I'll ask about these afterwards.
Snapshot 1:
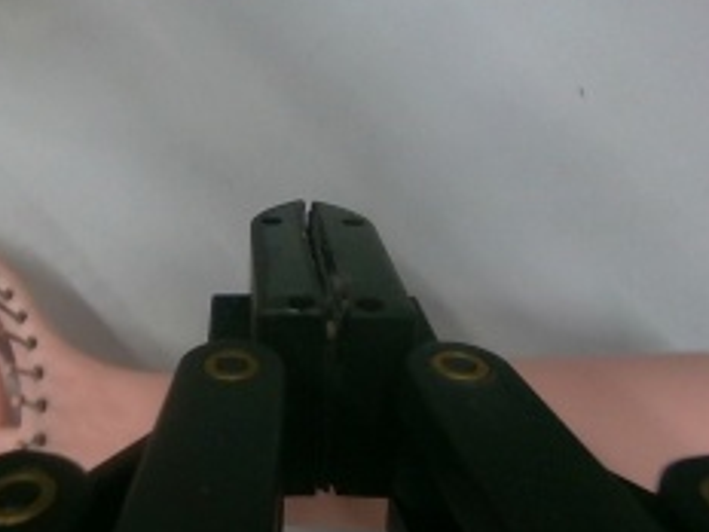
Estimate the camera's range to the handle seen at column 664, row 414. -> ~10.3 centimeters
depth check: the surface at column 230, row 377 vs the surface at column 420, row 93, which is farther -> the surface at column 420, row 93
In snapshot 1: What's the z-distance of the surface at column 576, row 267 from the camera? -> ~13.7 centimeters
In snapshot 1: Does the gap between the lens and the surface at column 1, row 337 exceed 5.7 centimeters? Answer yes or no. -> yes
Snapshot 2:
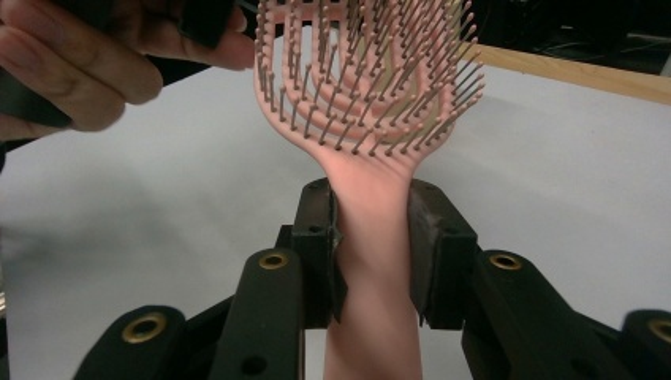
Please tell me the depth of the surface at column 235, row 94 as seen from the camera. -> ~45.6 centimeters
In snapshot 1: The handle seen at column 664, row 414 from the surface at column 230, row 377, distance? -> ~6.6 centimeters
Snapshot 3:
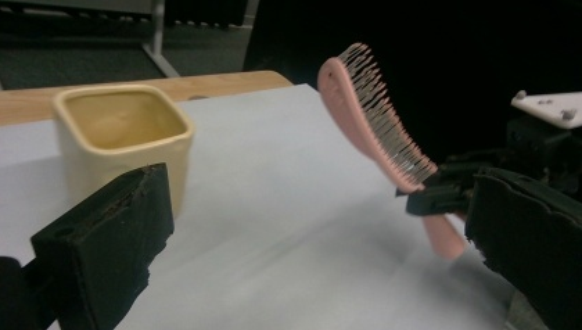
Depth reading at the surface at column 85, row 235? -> ~5.7 centimeters
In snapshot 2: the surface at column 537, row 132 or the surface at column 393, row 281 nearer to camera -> the surface at column 393, row 281
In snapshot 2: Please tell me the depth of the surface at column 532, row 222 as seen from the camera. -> ~22.9 centimeters
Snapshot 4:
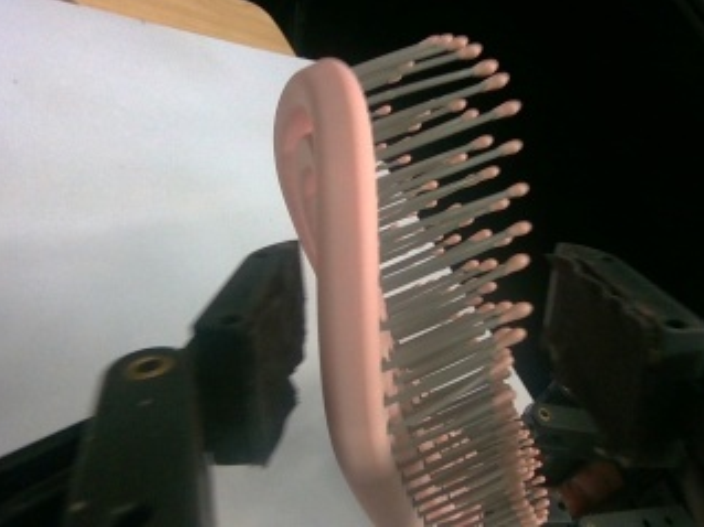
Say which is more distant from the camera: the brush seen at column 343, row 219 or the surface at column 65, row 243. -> the surface at column 65, row 243
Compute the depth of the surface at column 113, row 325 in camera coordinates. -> ~22.8 centimeters
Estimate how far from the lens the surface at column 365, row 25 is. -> ~120.2 centimeters
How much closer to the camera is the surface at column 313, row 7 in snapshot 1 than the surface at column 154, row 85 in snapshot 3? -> 35.9 centimeters
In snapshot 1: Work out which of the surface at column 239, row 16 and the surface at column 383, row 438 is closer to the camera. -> the surface at column 383, row 438
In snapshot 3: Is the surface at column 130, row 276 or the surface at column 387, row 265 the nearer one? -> the surface at column 130, row 276
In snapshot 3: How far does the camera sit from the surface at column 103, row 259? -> ~6.1 centimeters
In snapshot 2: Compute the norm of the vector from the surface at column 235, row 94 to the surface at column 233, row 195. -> ~20.8 centimeters
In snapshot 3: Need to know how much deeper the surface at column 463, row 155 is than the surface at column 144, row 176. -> ~21.3 centimeters
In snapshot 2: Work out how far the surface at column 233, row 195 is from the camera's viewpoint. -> ~30.1 centimeters
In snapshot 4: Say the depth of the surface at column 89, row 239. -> ~24.2 centimeters
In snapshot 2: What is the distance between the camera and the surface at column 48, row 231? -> ~30.5 centimeters
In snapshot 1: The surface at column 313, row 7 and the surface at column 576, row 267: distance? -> ~7.6 centimeters
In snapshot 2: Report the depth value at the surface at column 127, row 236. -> ~28.3 centimeters
